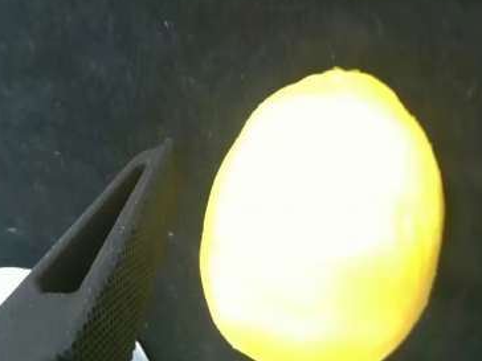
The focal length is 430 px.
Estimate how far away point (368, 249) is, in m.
0.102
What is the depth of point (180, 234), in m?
0.152
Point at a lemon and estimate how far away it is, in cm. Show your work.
Location: (326, 214)
Edge pixels: (208, 206), (440, 243)
Size in the image = √((440 - 208)² + (243 - 206)²) = 235 px
True size ≈ 6.1 cm
Distance = focal length · true size / size in the image = 430 · 6.1 / 235 = 11.2 cm
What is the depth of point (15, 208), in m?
0.152
